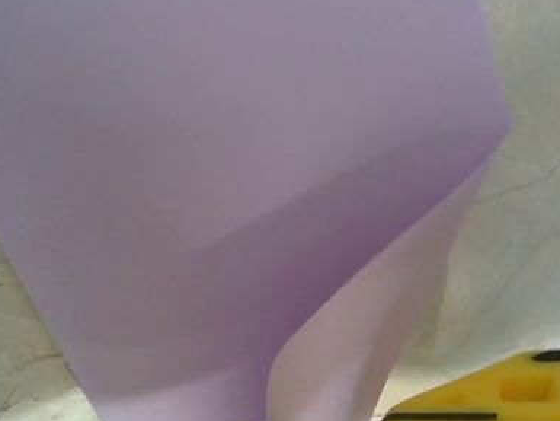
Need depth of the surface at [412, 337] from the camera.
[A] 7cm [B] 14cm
B

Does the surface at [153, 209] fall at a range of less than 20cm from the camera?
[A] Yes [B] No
A

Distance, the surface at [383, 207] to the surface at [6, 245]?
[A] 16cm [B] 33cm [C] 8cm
C

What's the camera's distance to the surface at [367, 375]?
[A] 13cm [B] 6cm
A

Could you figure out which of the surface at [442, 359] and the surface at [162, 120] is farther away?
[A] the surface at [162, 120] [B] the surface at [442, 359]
B

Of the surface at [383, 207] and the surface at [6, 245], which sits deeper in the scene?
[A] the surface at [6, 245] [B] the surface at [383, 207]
B

